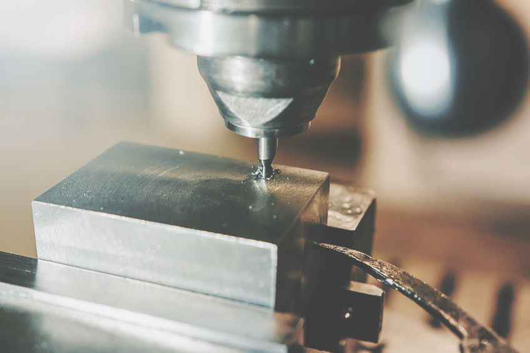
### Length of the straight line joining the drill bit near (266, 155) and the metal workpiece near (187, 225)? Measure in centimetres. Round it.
About 4 centimeters

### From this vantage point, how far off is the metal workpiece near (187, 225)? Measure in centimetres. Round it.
About 28 centimeters

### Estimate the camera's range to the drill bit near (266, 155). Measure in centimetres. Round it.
About 30 centimeters

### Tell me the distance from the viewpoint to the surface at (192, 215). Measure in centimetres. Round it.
About 29 centimeters

